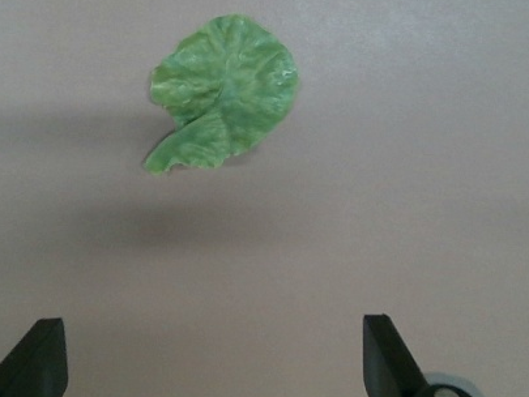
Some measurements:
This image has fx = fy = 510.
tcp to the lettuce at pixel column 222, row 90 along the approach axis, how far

9.9 inches

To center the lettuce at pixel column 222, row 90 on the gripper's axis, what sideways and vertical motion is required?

0.3 inches left and 2.8 inches up

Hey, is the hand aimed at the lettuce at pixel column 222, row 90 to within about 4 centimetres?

no

